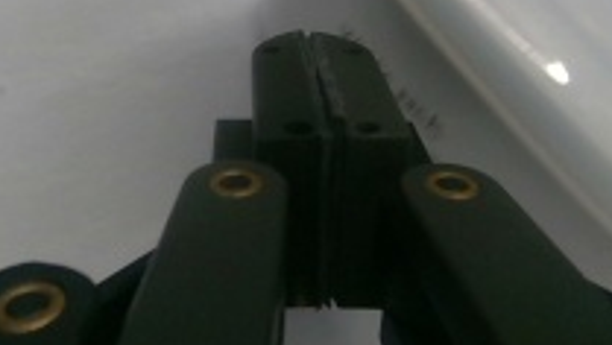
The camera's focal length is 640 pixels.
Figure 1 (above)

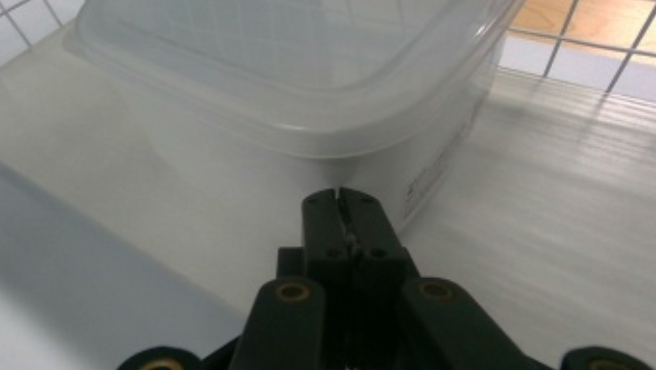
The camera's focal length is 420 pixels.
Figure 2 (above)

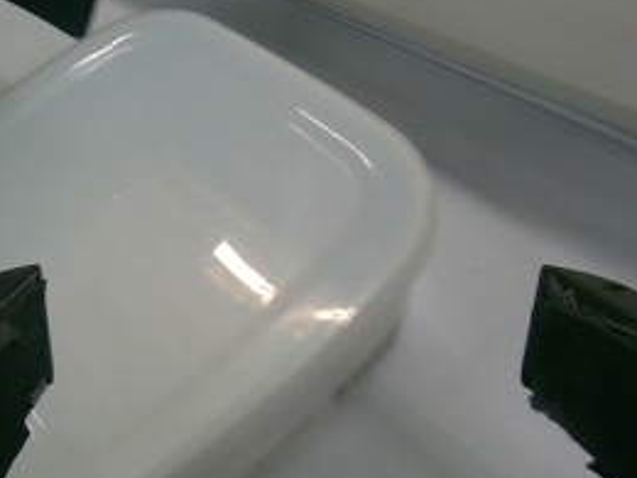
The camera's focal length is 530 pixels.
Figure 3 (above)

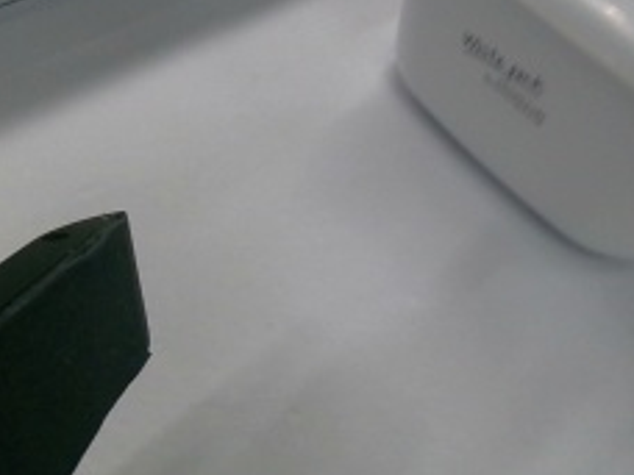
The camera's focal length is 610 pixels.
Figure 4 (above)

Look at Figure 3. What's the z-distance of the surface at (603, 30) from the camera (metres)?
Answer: 0.204 meters
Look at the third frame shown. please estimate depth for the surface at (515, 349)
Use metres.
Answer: 0.164 meters
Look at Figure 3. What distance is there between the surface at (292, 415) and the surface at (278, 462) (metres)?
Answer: 0.014 meters
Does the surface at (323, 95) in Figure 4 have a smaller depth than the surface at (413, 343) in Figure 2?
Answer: nope
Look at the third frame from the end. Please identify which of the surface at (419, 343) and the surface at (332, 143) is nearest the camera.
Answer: the surface at (419, 343)
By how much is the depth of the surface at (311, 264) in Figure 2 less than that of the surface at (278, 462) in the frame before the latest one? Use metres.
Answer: 0.076 meters
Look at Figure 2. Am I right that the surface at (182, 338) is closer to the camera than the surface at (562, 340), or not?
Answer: nope
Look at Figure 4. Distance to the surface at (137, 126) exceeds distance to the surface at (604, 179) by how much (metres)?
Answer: 0.035 meters
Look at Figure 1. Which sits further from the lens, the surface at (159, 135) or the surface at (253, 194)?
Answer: the surface at (159, 135)
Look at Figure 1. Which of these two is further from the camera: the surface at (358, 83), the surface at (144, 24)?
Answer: the surface at (144, 24)
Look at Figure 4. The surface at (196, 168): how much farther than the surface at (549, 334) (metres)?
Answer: 0.022 meters
